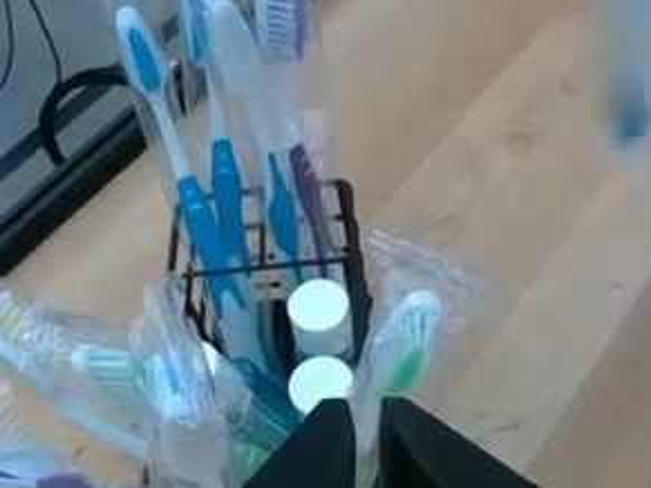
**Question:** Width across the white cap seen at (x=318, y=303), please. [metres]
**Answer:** 0.021 metres

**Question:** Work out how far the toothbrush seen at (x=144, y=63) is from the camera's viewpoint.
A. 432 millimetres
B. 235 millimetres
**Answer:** B. 235 millimetres

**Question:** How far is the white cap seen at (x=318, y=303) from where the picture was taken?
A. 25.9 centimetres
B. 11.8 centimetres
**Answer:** A. 25.9 centimetres

